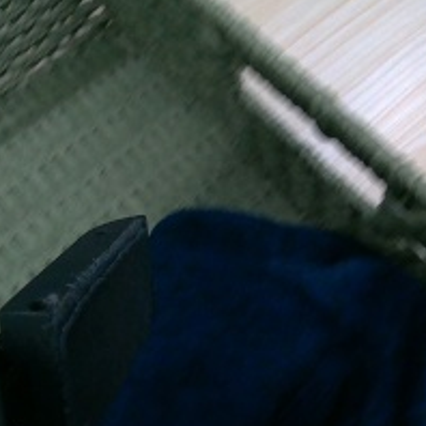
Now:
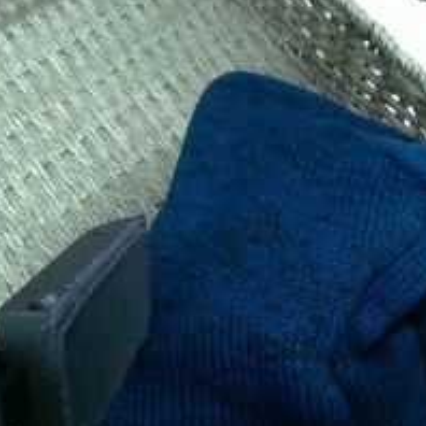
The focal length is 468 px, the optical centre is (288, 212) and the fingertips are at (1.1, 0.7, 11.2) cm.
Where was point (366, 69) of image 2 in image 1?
[304, 176]
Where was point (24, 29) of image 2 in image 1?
[7, 150]
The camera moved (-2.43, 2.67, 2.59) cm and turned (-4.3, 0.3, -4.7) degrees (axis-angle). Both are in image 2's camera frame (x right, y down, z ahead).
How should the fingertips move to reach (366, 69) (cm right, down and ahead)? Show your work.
Same point in image 1: (304, 176)
Lens distortion: small
Corrected for the turn = (304, 176) rotated by (4.3, -0.3, 4.7) degrees = (306, 142)
Parallax in y = 142 - 69 = 73 px
Pixels from centre = 142 - 212 = -70 px
Depth = (focal length * move down - pixels from centre * move ahead) / parallax = (468 * 2.67 - (-70) * 2.59) / 73 = (1249.56 - (-181.3)) / 73 = 1430.86 / 73 = 19.6 cm
Right of the camera = (x - centre x) * depth / focal length = (366 - 288) * 19.6 / 468 = 3.3 cm
Down from the camera = (y - centre y) * depth / focal length = (69 - 212) * 19.6 / 468 = -6.0 cm
Offset = (right, down, depth) - fingertips = (3.3, -6.0, 19.6) - (1.1, 0.7, 11.2) = (2.2, -6.7, 8.4) cm
Between the fingers? no
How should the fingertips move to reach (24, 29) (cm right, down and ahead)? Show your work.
Same point in image 1: (7, 150)
Lens distortion: small
Corrected for the turn = (7, 150) rotated by (4.3, -0.3, 4.7) degrees = (7, 90)
Parallax in y = 90 - 29 = 61 px
Pixels from centre = 90 - 212 = -122 px
Depth = (focal length * move down - pixels from centre * move ahead) / parallax = (468 * 2.67 - (-122) * 2.59) / 61 = (1249.56 - (-315.98)) / 61 = 1565.54 / 61 = 25.7 cm
Right of the camera: about -14.7 cm
Down from the camera: about -10.2 cm
Offset = (right, down, depth) - fingertips = (-14.7, -10.2, 25.7) - (1.1, 0.7, 11.2) = (-15.8, -10.9, 14.5) cm
Between the fingers? no
